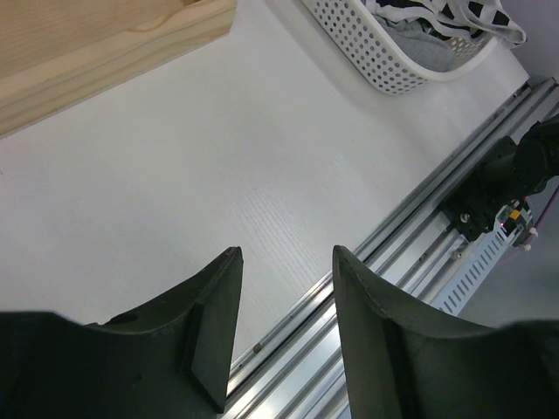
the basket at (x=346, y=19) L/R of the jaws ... right
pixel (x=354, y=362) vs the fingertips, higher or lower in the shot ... lower
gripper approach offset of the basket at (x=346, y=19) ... 370 millimeters
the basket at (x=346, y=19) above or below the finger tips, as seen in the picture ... above
